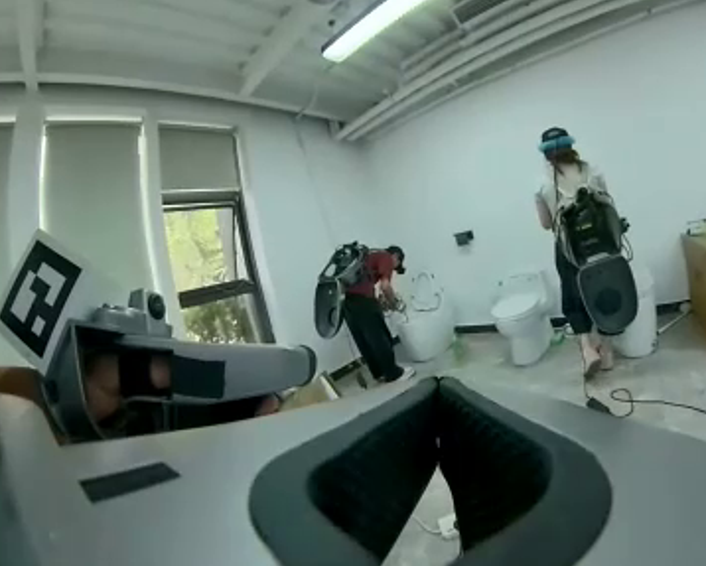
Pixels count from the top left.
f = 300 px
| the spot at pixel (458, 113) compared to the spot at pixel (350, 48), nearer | the spot at pixel (350, 48) |
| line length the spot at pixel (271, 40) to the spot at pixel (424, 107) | 1.6 m |
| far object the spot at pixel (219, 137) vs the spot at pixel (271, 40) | the spot at pixel (219, 137) |
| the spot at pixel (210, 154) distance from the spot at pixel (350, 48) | 1.6 m |
